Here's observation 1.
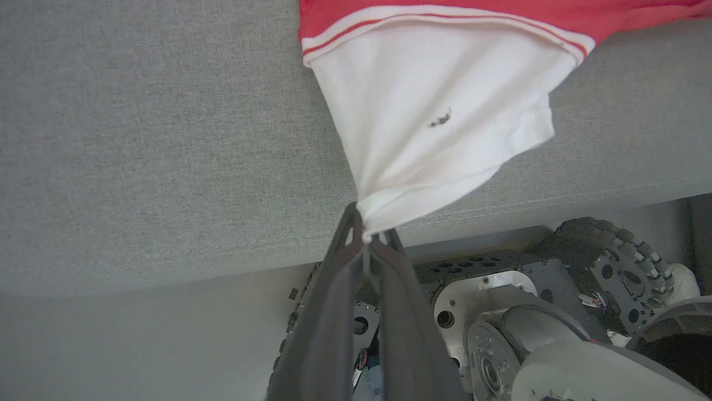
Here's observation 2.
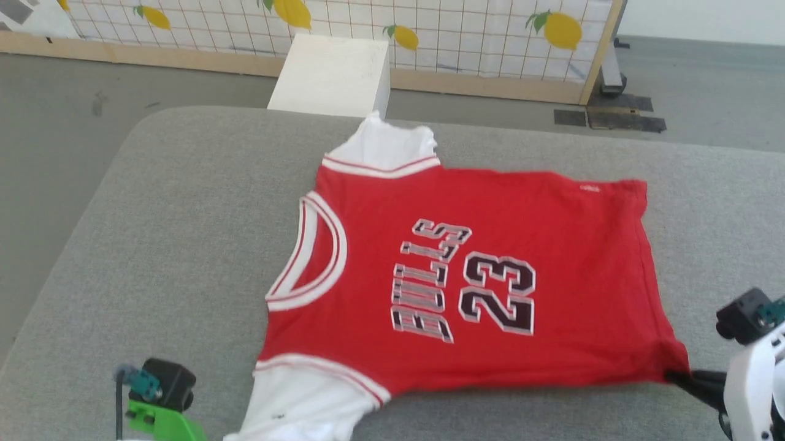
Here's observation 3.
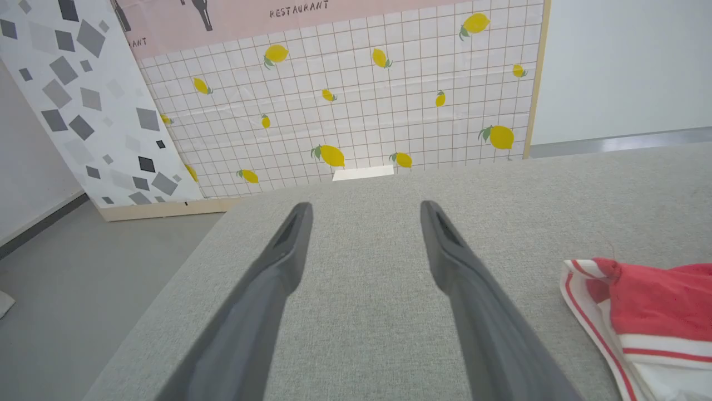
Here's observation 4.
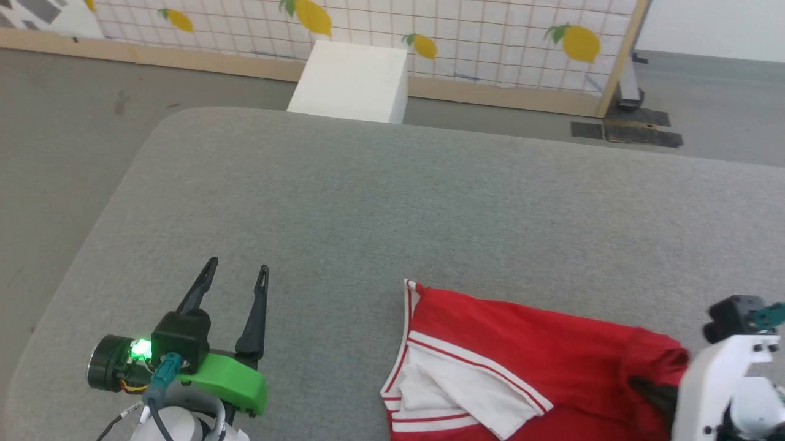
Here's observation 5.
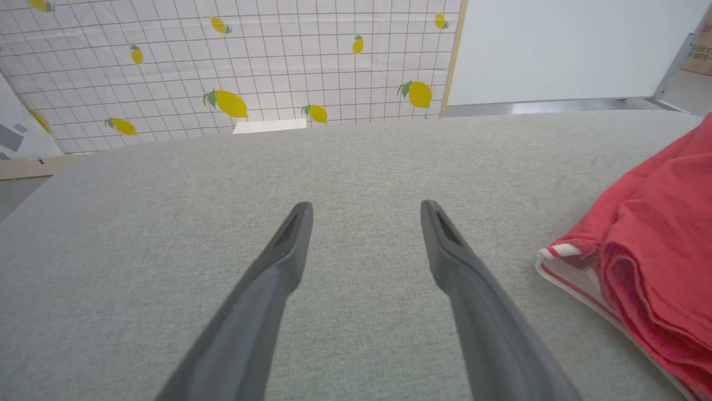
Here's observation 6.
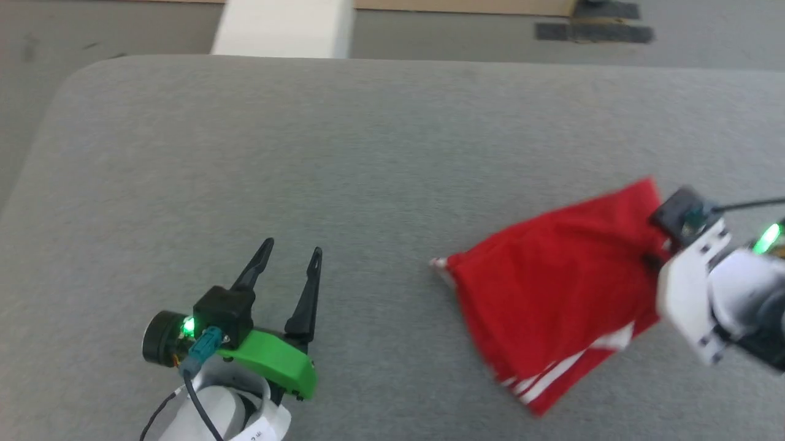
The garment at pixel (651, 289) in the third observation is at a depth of 0.172 m.
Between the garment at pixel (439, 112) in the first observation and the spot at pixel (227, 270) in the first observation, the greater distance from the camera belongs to the spot at pixel (227, 270) in the first observation.
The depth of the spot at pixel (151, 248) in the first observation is 0.177 m.
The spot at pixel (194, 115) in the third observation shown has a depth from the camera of 0.963 m.
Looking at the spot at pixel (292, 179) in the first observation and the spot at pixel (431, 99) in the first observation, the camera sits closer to the spot at pixel (431, 99) in the first observation.
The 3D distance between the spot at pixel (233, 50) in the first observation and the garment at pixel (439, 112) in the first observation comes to 0.130 m.
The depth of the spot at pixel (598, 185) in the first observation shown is 0.228 m.
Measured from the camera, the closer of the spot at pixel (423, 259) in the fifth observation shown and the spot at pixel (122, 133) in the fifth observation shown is the spot at pixel (423, 259) in the fifth observation shown.
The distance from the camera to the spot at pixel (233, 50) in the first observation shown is 0.163 m.
